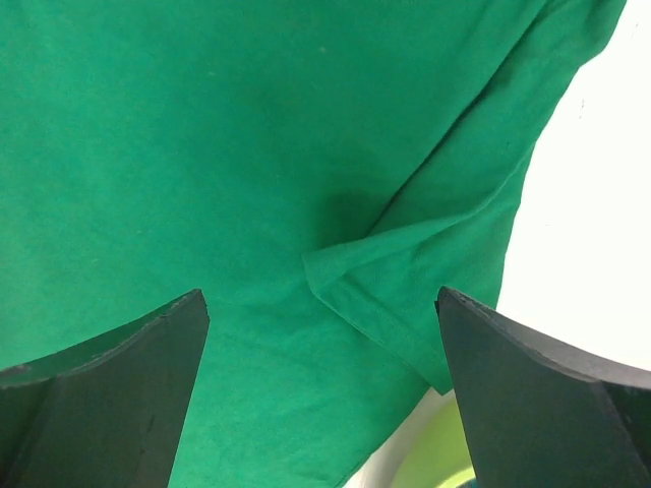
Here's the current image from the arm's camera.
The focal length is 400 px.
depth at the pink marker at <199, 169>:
can't see any pink marker
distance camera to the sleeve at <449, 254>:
0.25 m
